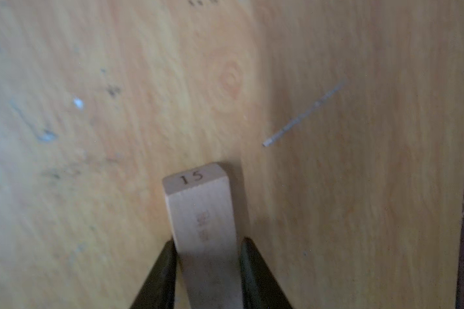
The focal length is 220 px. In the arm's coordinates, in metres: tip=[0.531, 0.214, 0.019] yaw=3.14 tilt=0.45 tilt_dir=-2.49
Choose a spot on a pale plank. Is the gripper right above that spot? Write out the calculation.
Pale plank: pixel (198, 203)
Spot straight below the gripper: (202, 251)
Error right in the image ≈ -0.004 m
Error up in the image ≈ 0.026 m
Image right, in the arm's axes = (cos(yaw), sin(yaw)) = (cos(3.14), sin(3.14)) = (-1.000, 0.002)
Image up, in the arm's axes = (-sin(yaw), cos(yaw)) = (-0.002, -1.000)
Move = error right × image right + error up × image up = -0.004 × (-1.000, 0.002) + 0.026 × (-0.002, -1.000) = (0.004, -0.026) m
Goal = tip + move = (0.531, 0.214) + (0.004, -0.026) = (0.535, 0.188) m
Length of the move = √(0.004² + (-0.026)²) = 0.026 m
Lined up (within 0.02 m)? 0.026 ≥ 0.02, so no
